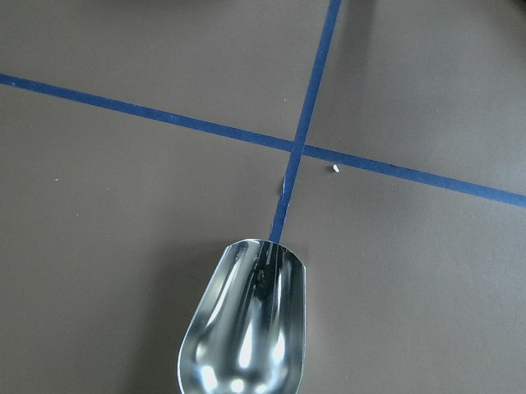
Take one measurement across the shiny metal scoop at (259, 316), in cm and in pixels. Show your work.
Physical size ≈ 9.2 cm
Edges: (193, 316), (304, 316)
Apparent size = 304 - 193 = 111 px
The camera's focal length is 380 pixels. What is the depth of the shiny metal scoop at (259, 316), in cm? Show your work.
Depth = focal length × physical size / apparent size = 380 × 9.2 / 111 = 31.5 cm
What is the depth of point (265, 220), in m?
0.345
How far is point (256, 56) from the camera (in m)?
0.362
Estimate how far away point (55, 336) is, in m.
0.346
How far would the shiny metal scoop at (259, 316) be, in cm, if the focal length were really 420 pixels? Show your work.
Depth = focal length × physical size / apparent size = 420 × 9.2 / 111 = 34.8 cm
